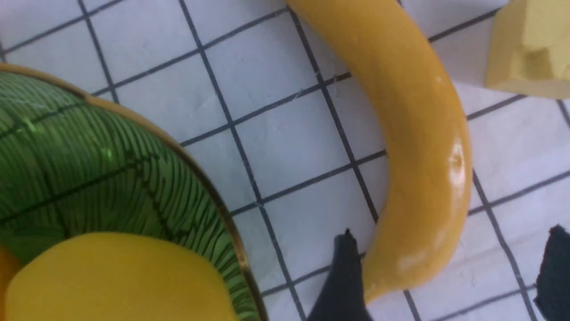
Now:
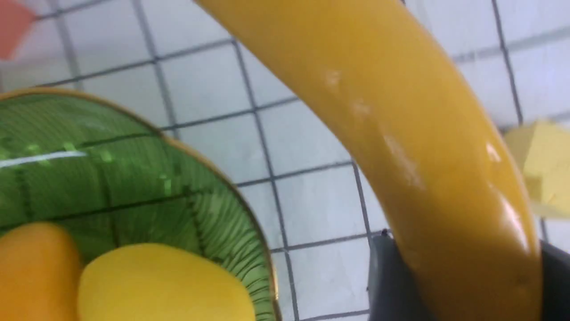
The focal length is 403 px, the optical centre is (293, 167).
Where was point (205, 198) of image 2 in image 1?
[153, 164]
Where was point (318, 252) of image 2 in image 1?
[292, 199]
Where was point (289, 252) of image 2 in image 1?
[264, 205]
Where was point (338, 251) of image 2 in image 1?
[315, 193]
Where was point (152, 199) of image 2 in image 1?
[95, 180]
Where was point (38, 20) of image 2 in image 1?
out of view
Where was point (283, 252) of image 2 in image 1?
[258, 207]
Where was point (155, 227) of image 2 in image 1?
[107, 211]
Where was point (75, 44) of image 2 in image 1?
out of view
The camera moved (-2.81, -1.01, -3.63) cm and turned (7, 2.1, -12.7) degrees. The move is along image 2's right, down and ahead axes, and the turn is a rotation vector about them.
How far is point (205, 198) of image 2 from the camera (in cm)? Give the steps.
Match in image 1: (153, 164)
Lens distortion: small
With the camera's turn undone = (153, 164) rotated by (-7, -2.1, 12.7) degrees = (135, 180)
Disparity in x = 135 − 205 = -70 px
Pixels from centre = 135 − 293 = -158 px
Depth = (focal length × move right − pixels from centre × move ahead) ÷ disparity = (403 × (-2.81) − (-158) × (-3.63)) ÷ (-70) = (-1132.43 − 573.54) ÷ (-70) = -1705.97 ÷ (-70) = 24.4 cm
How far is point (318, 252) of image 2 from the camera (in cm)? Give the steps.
Match in image 1: (292, 199)
Lens distortion: small
With the camera's turn undone = (292, 199) rotated by (-7, -2.1, 12.7) degrees = (265, 246)
Disparity in x = 265 − 318 = -53 px
Pixels from centre = 265 − 293 = -28 px
Depth = (focal length × move right − pixels from centre × move ahead) ÷ disparity = (403 × (-2.81) − (-28) × (-3.63)) ÷ (-53) = (-1132.43 − 101.64) ÷ (-53) = -1234.07 ÷ (-53) = 23.3 cm
